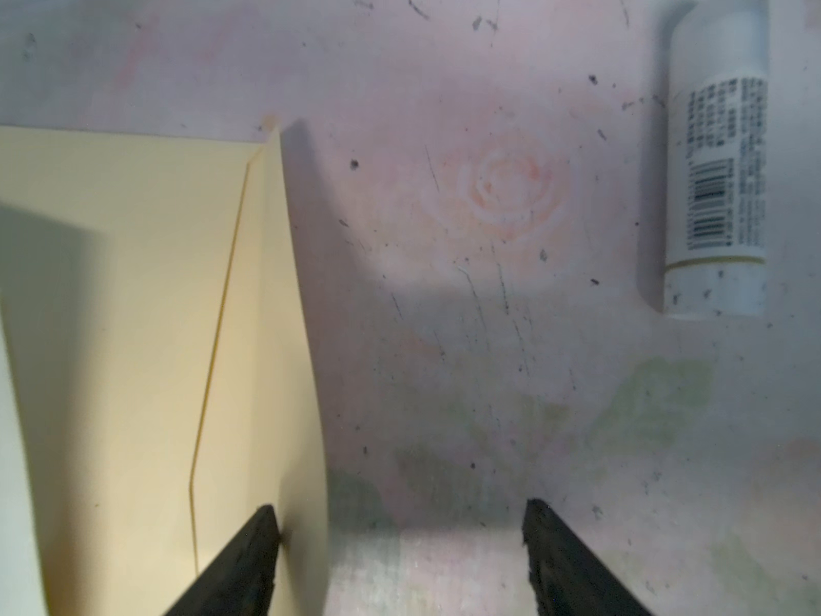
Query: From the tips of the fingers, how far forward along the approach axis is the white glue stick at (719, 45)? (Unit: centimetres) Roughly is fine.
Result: 8 centimeters
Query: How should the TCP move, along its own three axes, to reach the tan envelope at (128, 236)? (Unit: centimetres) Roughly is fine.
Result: Left: 9 centimeters, up: 6 centimeters and forward: 6 centimeters
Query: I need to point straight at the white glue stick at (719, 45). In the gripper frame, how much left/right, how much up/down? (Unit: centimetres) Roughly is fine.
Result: Right: 11 centimeters and up: 11 centimeters
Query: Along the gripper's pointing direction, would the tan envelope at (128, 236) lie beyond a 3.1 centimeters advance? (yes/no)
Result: Yes
